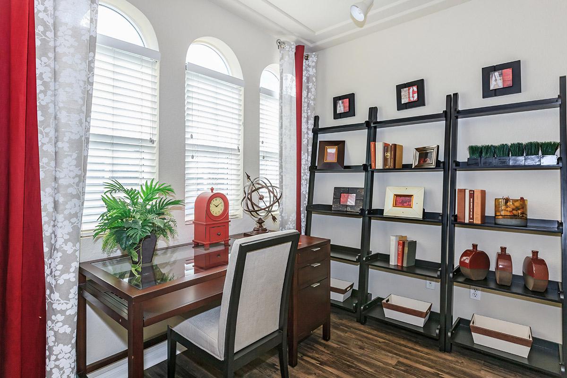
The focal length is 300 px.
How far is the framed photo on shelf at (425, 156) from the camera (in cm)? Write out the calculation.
Endpoints: (413, 156), (438, 156)
True size ≈ 21.5 cm
Apparent size = 438 - 413 = 25 px
Depth = focal length · true size / apparent size = 300 · 21.5 / 25 = 258.0 cm
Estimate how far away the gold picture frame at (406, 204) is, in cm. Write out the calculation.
Endpoints: (384, 202), (423, 202)
True size ≈ 35.1 cm
Apparent size = 423 - 384 = 39 px
Depth = focal length · true size / apparent size = 300 · 35.1 / 39 = 270.0 cm
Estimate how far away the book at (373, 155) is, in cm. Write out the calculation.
Endpoints: (372, 141), (372, 169)
True size ≈ 25.6 cm
Apparent size = 169 - 141 = 28 px
Depth = focal length · true size / apparent size = 300 · 25.6 / 28 = 274.3 cm
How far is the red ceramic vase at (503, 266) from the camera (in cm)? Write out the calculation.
Endpoints: (503, 246), (503, 286)
True size ≈ 28.3 cm
Apparent size = 286 - 246 = 40 px
Depth = focal length · true size / apparent size = 300 · 28.3 / 40 = 212.2 cm
